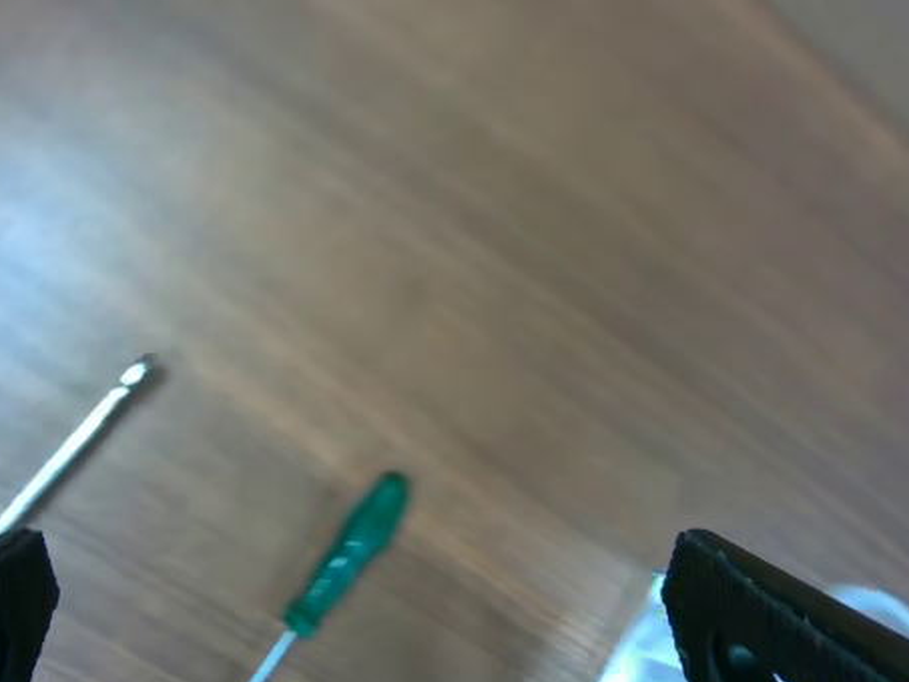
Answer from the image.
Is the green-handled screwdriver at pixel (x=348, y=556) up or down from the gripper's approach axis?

down

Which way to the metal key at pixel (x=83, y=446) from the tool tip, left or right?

left

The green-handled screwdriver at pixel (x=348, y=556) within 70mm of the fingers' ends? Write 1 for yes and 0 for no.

0

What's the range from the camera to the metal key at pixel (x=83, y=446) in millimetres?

about 249mm

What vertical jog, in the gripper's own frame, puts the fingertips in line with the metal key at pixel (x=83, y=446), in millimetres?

77mm down

